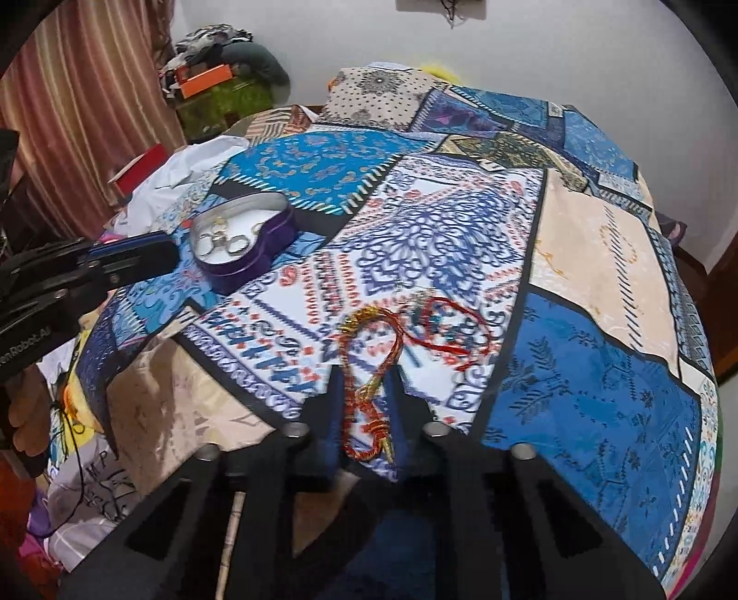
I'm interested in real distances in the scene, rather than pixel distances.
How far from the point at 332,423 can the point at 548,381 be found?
0.325 ft

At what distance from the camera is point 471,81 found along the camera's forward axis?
3.222 ft

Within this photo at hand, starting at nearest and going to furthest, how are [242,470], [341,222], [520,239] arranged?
[242,470] < [520,239] < [341,222]

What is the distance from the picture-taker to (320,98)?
1366 millimetres

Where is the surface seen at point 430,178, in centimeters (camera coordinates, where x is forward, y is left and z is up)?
(27.9, -7.6, 13.7)

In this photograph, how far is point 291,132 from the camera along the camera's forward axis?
34.78 inches

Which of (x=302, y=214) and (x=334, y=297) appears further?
(x=302, y=214)

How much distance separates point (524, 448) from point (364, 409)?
0.208 feet

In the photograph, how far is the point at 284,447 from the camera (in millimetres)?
71

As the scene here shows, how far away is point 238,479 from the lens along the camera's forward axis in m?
0.063

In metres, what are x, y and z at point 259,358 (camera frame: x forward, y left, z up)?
(0.129, 0.048, -0.025)

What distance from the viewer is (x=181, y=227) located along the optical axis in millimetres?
286

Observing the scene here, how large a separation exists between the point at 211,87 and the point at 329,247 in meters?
1.569

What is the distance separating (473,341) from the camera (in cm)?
13.3

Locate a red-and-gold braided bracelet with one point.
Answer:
(365,365)

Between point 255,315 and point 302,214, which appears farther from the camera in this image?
point 302,214

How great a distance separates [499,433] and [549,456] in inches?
0.98

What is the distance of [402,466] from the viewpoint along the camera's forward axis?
6.9 centimetres
